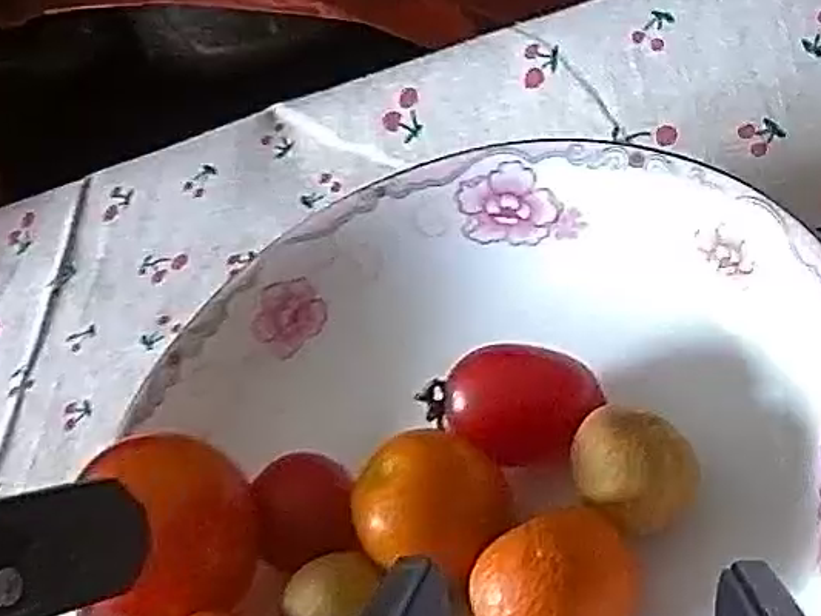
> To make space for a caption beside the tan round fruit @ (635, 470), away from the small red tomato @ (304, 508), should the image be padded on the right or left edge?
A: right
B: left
A
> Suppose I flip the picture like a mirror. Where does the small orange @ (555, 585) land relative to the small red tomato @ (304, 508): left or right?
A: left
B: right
A
